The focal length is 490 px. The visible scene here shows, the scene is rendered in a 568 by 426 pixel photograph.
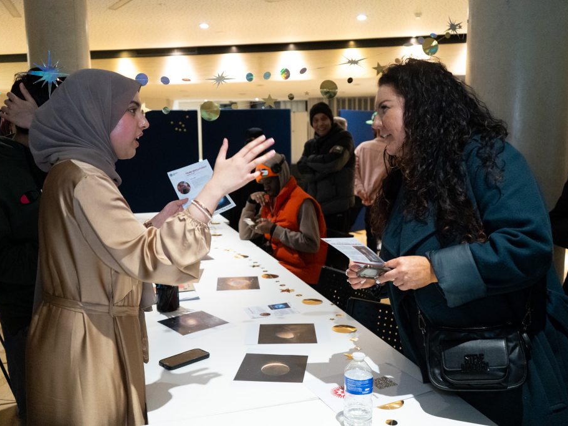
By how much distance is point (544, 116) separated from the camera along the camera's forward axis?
274 cm

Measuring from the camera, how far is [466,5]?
7172 millimetres

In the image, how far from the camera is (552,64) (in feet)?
8.85

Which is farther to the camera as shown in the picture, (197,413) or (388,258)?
(388,258)

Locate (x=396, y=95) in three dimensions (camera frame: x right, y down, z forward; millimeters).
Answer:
(357, -371, 1547)

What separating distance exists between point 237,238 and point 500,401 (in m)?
2.91

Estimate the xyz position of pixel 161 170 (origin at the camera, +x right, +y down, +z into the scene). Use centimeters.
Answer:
(-148, -51, 589)

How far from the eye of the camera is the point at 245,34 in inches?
351

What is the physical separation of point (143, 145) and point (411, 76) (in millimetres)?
4769

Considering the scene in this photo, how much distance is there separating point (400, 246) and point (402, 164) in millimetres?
262

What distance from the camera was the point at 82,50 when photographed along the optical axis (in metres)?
4.92

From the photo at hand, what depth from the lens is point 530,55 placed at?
269 centimetres

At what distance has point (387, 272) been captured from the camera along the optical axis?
4.55 ft

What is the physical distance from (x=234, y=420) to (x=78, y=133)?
0.91m

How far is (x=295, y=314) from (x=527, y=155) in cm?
165

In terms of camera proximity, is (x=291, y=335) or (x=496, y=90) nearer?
(x=291, y=335)

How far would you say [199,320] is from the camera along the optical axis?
213 cm

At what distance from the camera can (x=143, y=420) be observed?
1382 mm

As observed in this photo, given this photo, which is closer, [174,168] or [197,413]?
[197,413]

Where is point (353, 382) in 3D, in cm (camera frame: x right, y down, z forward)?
(18, 44, 128)

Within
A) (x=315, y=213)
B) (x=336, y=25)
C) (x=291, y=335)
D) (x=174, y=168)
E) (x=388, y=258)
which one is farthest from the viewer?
(x=336, y=25)

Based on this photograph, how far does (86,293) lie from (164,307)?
0.93 metres

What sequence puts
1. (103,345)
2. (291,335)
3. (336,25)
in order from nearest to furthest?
(103,345), (291,335), (336,25)
